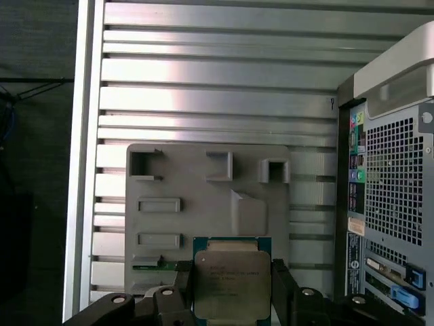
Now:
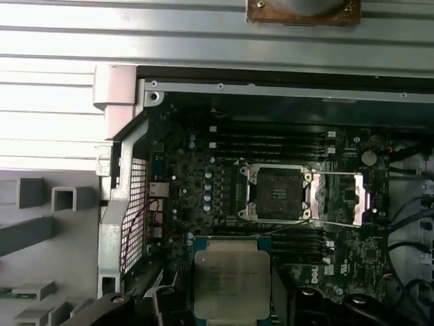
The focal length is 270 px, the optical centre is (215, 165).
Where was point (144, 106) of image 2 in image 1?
out of view
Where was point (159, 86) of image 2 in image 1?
out of view
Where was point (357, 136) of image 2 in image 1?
out of view
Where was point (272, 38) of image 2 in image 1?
out of view
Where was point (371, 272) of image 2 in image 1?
out of view
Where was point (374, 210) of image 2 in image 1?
out of view
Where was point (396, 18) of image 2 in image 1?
out of view
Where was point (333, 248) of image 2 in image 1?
out of view
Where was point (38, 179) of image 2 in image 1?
[232, 152]
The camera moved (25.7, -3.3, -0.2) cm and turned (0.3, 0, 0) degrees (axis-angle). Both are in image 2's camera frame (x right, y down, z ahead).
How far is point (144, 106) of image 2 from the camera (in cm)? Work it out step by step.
In image 1: out of view, so can't triangulate
Estimated depth: about 20.3 cm
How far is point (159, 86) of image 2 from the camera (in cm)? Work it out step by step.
In image 1: out of view, so can't triangulate
Estimated depth: about 20.2 cm
